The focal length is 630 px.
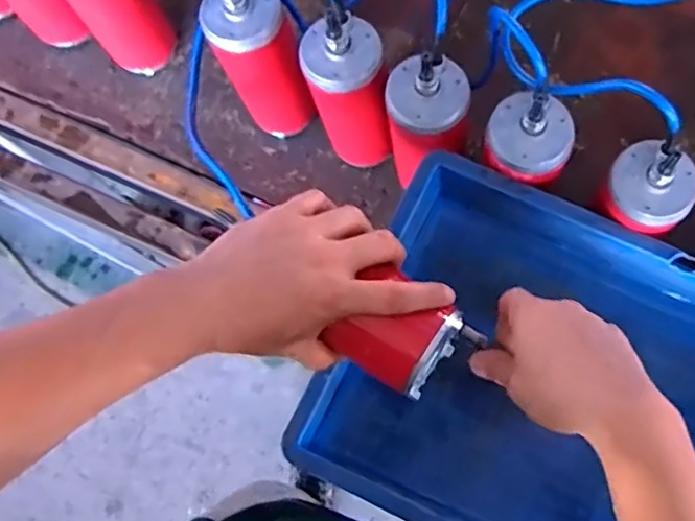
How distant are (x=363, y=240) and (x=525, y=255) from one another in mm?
235

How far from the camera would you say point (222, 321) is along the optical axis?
41.3 cm

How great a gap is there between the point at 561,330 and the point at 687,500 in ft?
0.397

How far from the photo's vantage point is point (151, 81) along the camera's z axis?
795 mm

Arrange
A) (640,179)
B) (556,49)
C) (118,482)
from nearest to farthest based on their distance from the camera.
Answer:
(640,179), (556,49), (118,482)

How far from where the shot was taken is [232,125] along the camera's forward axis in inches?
30.11

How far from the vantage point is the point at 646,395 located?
33.2cm

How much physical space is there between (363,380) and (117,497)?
1.098 m

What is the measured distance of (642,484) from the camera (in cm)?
31.8

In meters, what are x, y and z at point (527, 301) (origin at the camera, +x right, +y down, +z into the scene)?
(0.125, 0.028, 0.417)

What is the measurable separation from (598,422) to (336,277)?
19.5cm

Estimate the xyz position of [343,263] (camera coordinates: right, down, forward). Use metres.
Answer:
(-0.001, 0.003, 0.439)

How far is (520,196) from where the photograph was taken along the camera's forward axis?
1.784 ft

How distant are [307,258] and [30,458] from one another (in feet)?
0.647

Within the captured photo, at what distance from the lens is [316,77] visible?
0.579 metres

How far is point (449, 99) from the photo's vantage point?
1.788 feet

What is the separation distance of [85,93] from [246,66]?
0.252 metres

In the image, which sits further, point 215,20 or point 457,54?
point 457,54

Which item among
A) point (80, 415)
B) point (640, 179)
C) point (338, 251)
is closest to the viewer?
point (80, 415)

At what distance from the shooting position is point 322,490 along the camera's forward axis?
4.232ft

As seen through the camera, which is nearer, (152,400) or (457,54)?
(457,54)

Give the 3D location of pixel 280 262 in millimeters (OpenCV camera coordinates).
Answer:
(-42, 2, 429)

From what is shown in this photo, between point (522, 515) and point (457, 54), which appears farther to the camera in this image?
point (457, 54)
